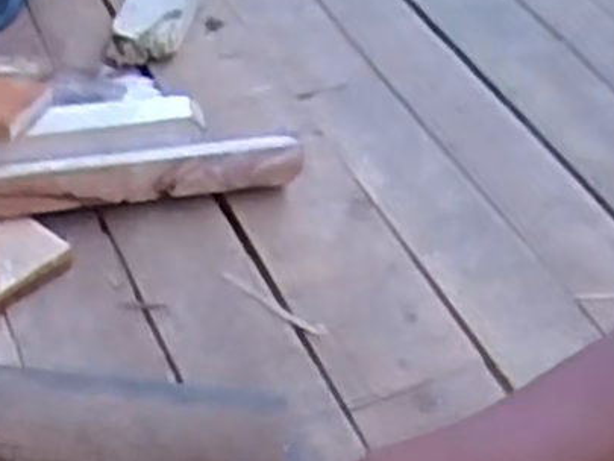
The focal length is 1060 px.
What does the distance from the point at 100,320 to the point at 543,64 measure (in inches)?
20.56

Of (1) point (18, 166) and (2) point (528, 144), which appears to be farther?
(2) point (528, 144)

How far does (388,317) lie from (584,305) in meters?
0.15

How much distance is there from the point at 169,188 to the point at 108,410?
0.698ft

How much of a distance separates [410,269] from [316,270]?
0.07 metres

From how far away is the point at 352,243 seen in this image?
0.80 meters

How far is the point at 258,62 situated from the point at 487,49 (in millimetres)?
221

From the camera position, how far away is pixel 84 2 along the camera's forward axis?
1010mm

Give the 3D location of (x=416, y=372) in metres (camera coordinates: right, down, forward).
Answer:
(0.071, 0.094, 0.710)

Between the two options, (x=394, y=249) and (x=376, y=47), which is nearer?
(x=394, y=249)

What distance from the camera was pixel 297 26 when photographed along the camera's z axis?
1.04 meters

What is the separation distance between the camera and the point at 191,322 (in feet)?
2.34

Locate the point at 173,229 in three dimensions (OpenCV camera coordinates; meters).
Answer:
(-0.100, 0.000, 0.788)

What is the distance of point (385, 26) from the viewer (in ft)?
3.48

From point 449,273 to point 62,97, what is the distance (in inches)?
12.85

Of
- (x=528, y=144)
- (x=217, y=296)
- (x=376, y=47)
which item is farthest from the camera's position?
(x=376, y=47)

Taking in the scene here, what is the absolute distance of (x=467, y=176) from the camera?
2.876ft

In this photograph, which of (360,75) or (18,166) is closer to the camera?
(18,166)

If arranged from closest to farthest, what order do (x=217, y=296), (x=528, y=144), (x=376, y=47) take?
(x=217, y=296) < (x=528, y=144) < (x=376, y=47)

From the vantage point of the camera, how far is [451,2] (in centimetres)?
107.8

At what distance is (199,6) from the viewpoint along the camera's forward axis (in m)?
1.02

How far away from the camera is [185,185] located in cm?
78.8

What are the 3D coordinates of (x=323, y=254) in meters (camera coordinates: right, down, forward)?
(0.011, 0.017, 0.783)
